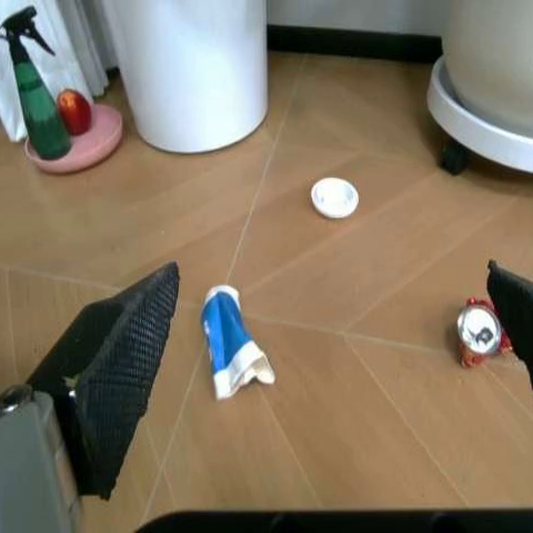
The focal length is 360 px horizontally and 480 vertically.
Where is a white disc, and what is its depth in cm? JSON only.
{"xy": [333, 198], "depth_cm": 70.4}
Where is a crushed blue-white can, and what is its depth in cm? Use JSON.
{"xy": [232, 354], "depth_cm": 47.5}
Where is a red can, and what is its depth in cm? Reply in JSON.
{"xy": [480, 329], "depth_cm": 48.2}
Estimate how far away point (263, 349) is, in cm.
53.2
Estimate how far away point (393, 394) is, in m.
0.487
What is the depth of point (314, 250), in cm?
64.6
